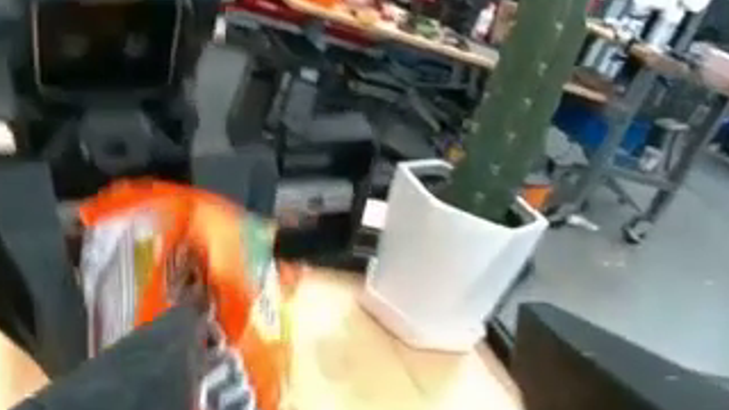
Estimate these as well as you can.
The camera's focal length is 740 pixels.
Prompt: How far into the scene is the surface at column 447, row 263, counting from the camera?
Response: 25.4 inches.

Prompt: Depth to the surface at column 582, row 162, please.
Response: 157.4 inches.

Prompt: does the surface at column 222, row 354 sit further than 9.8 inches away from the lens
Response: No.

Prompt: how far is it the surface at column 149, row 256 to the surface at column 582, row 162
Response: 158.8 inches.

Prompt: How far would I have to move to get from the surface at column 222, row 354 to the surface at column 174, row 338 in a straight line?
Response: 1.7 inches.

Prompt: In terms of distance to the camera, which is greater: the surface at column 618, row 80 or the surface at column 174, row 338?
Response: The surface at column 618, row 80.

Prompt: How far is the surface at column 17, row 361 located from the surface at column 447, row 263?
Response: 13.9 inches.

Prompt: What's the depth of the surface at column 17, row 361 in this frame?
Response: 18.1 inches.

